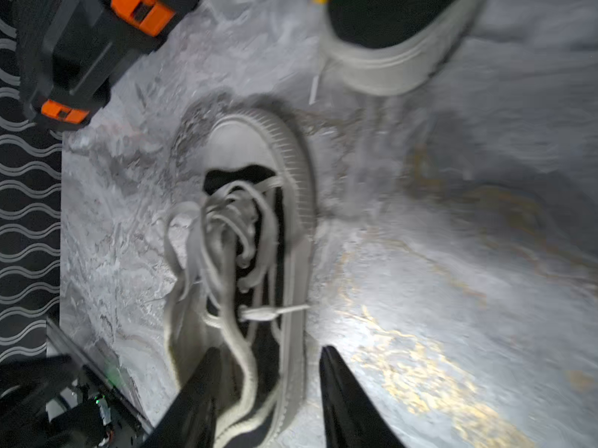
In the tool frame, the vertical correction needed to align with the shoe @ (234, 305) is 20mm down.
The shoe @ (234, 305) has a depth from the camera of 147mm.
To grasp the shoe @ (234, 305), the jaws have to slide left.
